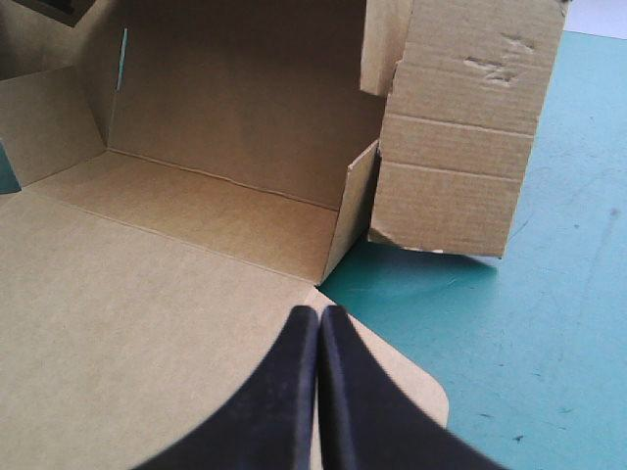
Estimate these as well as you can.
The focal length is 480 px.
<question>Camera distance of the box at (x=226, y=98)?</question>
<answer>41.4 centimetres</answer>
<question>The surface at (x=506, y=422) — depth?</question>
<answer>26.8 centimetres</answer>
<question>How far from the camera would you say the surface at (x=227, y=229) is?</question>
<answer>38.1 centimetres</answer>
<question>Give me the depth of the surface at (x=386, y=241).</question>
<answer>33.2 centimetres</answer>
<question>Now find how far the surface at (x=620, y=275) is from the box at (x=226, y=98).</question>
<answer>32.8 centimetres</answer>
